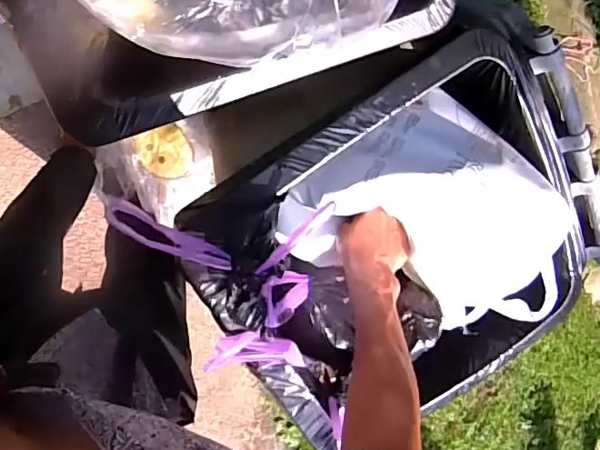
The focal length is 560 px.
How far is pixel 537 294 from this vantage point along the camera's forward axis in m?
0.683

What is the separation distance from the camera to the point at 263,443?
6.104 ft

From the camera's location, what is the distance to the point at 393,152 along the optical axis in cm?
63.3

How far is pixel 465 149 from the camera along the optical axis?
651 millimetres
